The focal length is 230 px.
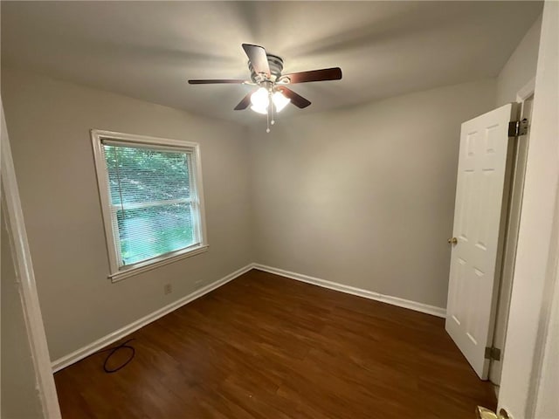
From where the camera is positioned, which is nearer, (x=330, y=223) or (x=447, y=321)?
(x=447, y=321)

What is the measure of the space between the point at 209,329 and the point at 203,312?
1.09 feet

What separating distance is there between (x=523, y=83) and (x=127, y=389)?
350cm

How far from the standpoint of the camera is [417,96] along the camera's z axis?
232 centimetres

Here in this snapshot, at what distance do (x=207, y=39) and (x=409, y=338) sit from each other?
292 centimetres

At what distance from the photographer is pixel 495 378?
1629 millimetres

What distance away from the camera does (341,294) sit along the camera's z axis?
2.98m

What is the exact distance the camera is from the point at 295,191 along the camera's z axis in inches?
130

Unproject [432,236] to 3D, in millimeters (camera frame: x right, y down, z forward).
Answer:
(1635, 284, 2410)

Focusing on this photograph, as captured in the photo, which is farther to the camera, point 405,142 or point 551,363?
point 405,142

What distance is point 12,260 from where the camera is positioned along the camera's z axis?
1.39 feet

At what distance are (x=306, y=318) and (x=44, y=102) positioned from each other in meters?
3.04

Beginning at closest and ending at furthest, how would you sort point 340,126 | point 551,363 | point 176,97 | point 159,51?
point 551,363 → point 159,51 → point 176,97 → point 340,126

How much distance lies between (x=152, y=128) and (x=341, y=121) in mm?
2169

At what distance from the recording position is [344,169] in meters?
2.85

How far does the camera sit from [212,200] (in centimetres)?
314

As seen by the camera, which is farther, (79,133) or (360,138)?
(360,138)

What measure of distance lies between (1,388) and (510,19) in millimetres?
2429

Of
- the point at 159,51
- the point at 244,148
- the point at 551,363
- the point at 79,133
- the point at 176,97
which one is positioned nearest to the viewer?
the point at 551,363

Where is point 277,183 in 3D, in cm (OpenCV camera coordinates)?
(-3, -39, 345)

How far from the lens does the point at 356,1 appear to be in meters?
1.13

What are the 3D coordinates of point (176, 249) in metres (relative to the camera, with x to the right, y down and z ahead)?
(-1.28, 0.50, 2.82)

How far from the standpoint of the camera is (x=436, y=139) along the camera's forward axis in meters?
2.28
